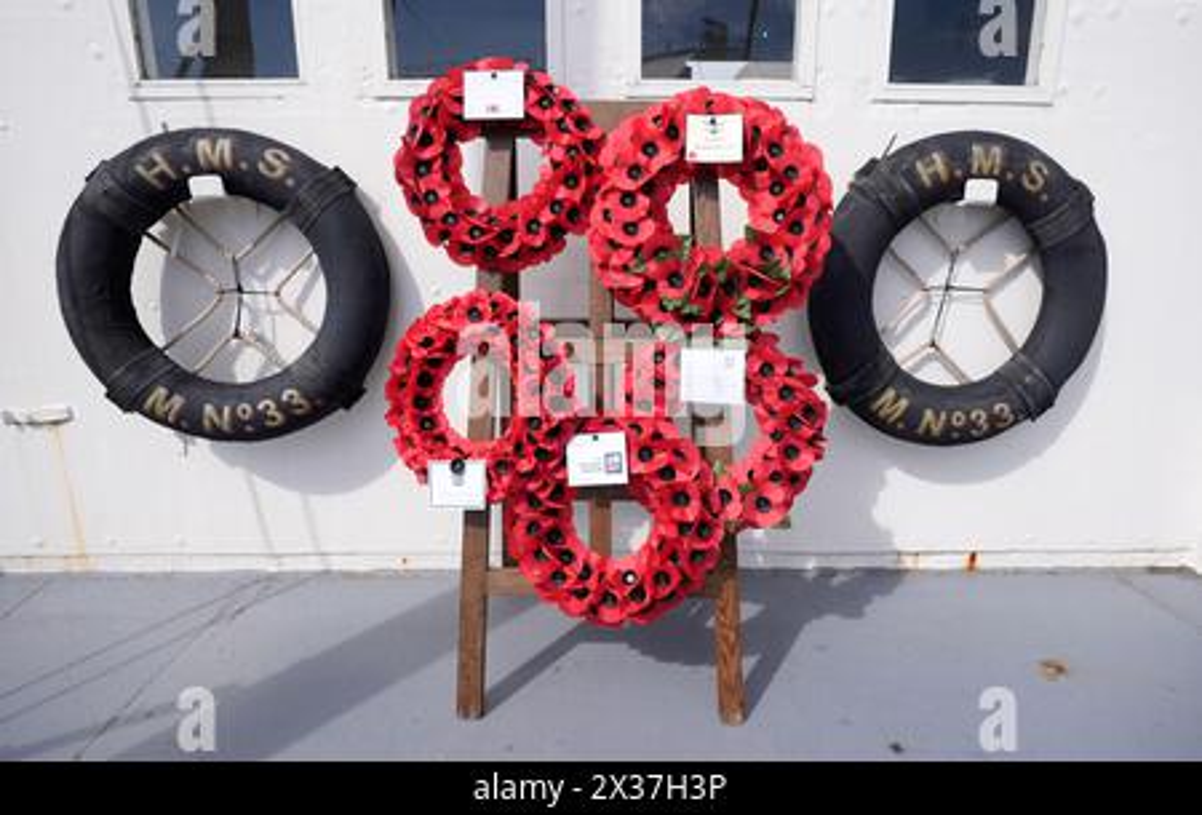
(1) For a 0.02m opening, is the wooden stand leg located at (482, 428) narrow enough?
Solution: no
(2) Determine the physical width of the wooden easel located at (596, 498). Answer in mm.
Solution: ~532mm
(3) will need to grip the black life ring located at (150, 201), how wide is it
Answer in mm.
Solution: ~743mm
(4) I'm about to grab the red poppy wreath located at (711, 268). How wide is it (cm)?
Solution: ~44.1cm
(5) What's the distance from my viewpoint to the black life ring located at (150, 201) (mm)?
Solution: ~1876mm
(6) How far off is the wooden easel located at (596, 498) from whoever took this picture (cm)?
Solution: ~155.4cm
